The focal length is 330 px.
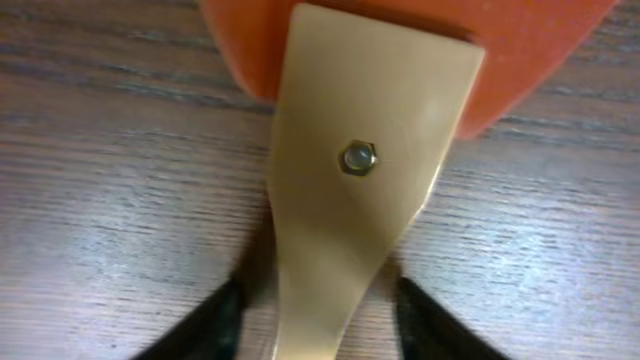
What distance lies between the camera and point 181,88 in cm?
7.4

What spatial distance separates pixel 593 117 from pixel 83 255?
0.140 m

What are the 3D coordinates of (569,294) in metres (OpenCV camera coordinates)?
(0.078, 0.036, 0.101)

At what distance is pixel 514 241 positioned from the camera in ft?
0.303

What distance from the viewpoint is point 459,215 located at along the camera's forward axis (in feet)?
0.291

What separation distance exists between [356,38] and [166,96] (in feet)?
0.156

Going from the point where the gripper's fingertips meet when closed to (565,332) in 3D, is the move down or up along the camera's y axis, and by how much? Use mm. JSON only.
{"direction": "down", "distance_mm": 17}

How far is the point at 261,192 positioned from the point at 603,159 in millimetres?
89

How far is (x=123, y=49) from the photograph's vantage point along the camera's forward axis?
70mm

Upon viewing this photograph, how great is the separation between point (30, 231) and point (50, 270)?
0.53 inches

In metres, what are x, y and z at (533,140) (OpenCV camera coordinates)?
(0.053, -0.010, 0.080)

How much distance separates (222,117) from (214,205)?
0.95 inches

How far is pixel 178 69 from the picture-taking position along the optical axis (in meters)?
0.072

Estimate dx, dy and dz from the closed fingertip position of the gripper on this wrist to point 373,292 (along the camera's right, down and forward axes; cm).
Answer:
(1.7, 0.0, 0.4)

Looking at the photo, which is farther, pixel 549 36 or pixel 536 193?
pixel 536 193

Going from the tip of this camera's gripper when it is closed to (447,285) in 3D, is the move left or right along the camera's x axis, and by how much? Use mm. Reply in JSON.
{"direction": "right", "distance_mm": 39}

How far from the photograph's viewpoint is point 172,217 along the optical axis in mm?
88

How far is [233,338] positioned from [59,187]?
6.0 centimetres

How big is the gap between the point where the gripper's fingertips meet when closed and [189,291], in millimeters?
39

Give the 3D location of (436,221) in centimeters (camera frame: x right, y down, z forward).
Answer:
(3.2, 1.1, 8.9)

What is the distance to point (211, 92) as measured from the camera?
74mm

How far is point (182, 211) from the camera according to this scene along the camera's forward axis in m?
0.087

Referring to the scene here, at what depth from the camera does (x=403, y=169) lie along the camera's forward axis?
0.061 meters

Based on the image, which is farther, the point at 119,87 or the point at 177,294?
the point at 177,294

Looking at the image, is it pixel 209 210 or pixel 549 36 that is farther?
pixel 209 210
